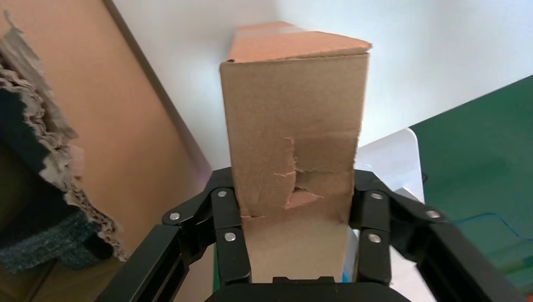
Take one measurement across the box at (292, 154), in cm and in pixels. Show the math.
True span: about 5.0 cm
Edges: (230, 147), (353, 162)
Span in pixels = sqrt((353 - 230)^2 + (162 - 147)^2) = 124 px
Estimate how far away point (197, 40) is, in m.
0.307
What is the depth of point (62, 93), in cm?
15.9
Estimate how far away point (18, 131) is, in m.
0.363
